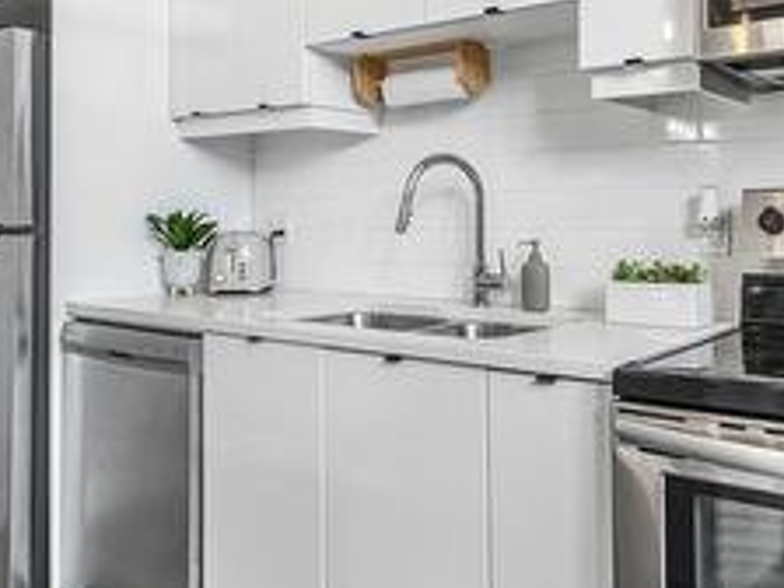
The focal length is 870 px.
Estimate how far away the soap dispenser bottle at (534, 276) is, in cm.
219.9
